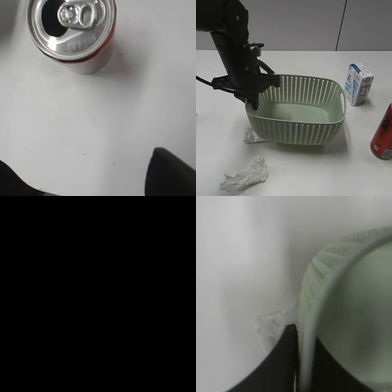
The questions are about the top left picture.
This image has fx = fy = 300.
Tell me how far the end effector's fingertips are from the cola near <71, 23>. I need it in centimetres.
Roughly 10 centimetres.
